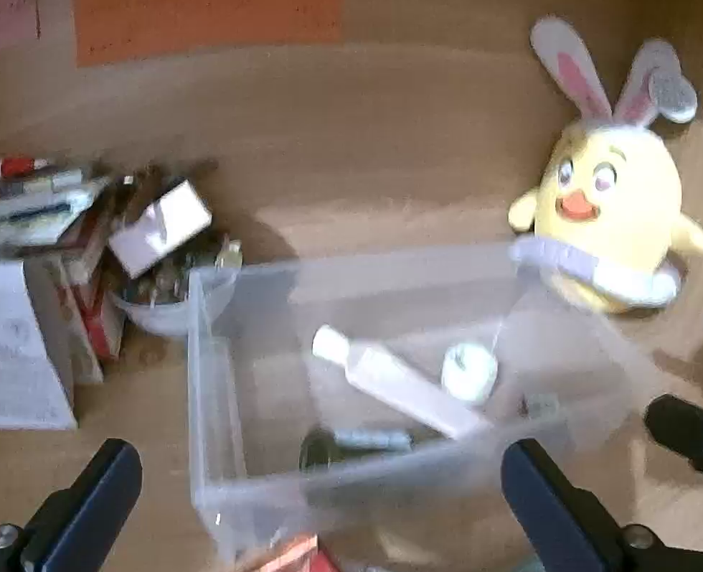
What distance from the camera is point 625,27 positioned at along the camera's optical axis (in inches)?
13.89

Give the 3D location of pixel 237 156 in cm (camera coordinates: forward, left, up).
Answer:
(34.8, 9.3, 10.9)

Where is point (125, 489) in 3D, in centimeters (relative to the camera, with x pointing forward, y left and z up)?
(8.8, 5.4, -4.9)

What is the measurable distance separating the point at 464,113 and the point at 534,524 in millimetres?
372

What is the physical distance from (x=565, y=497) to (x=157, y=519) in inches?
8.72

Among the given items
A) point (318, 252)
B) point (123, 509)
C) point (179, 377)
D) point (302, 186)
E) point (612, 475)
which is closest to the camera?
point (123, 509)

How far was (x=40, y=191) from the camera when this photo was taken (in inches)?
9.23

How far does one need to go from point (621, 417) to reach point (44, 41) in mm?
488

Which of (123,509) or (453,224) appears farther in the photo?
(453,224)

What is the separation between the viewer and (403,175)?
1.319 feet

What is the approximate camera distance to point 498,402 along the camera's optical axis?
29.4 cm

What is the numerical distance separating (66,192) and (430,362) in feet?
0.929

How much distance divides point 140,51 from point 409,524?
1.220ft

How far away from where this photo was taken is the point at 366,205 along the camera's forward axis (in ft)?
1.340

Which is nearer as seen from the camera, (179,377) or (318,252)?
(179,377)

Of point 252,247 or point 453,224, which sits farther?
point 453,224

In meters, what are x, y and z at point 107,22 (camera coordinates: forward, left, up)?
(0.252, 0.178, 0.204)

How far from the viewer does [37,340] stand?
209mm

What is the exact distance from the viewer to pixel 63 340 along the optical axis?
0.254 m

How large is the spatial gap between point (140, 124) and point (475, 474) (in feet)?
1.116

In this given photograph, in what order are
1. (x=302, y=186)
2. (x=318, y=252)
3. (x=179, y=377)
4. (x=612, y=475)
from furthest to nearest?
(x=318, y=252) → (x=302, y=186) → (x=179, y=377) → (x=612, y=475)

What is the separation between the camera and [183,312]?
29.0 cm

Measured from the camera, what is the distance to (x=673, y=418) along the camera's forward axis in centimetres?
11.3
